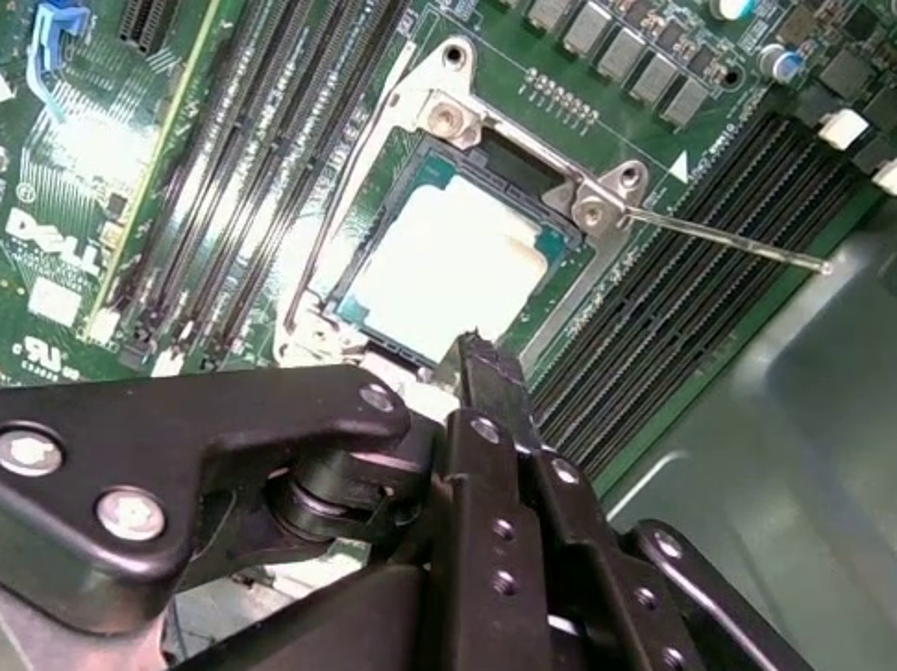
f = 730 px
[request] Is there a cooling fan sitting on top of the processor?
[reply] No, the top of the processor is uncovered.
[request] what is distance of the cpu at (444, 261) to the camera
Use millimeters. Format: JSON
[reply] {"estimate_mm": 197}
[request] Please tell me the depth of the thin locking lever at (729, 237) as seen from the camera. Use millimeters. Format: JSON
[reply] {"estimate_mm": 199}
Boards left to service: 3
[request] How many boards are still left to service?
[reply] 3 boards
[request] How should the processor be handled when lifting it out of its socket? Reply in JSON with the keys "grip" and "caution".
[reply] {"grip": "hold it lightly by its opposite edges and lift straight up", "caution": "do not touch the contacts underneath or drag it across the socket"}
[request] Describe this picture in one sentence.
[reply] A black robotic gripper reaches over a green Dell circuit board, near a shiny processor in a socket with long black memory slots on either side.
